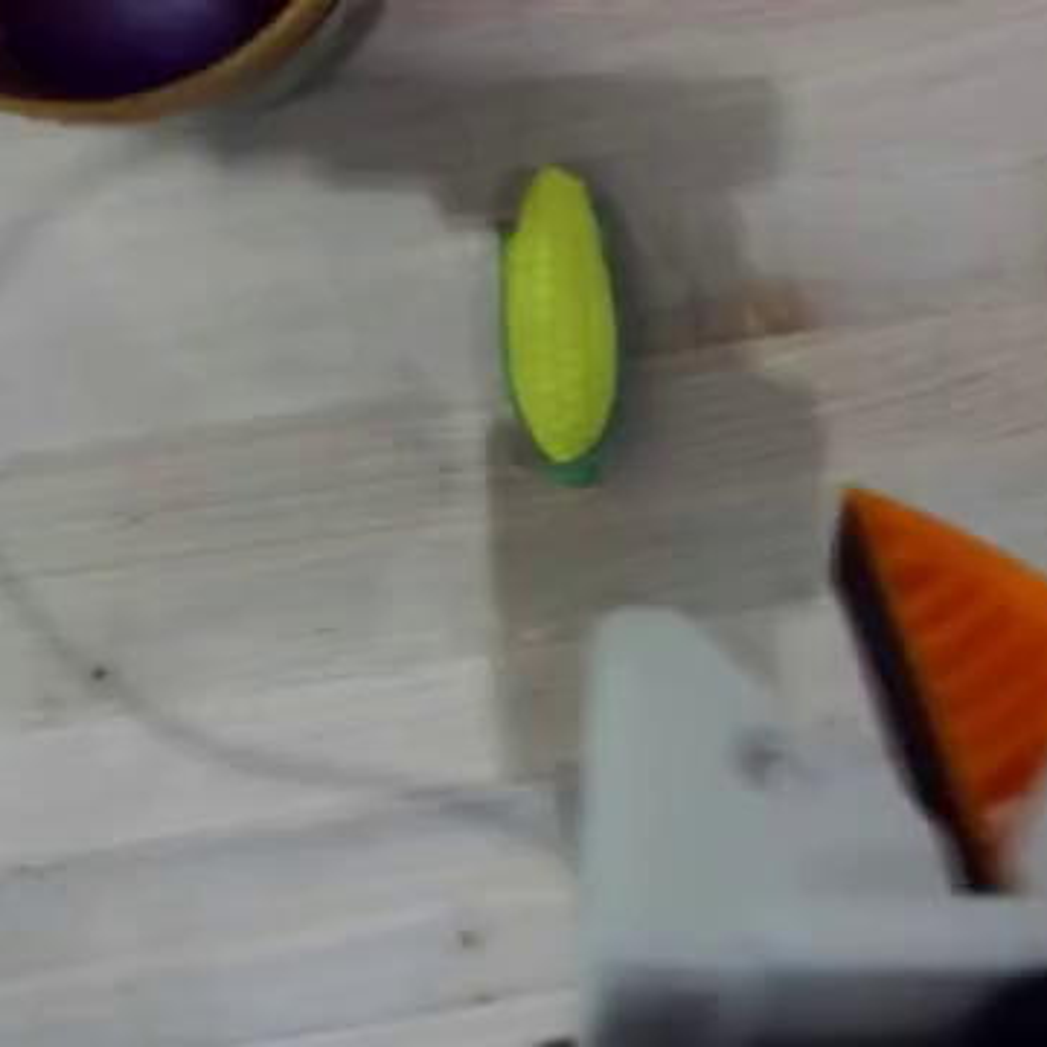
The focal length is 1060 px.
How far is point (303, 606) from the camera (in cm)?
35.2
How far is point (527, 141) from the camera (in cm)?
33.7
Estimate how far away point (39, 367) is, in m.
0.335
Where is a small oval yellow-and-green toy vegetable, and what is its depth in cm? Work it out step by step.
Position in the image: (556, 295)
Edge pixels: (561, 170), (561, 481)
Size in the image = 481 - 170 = 311 px
Real size ≈ 9.3 cm
Depth = focal length * real size / size in the image = 1060 * 9.3 / 311 = 31.7 cm
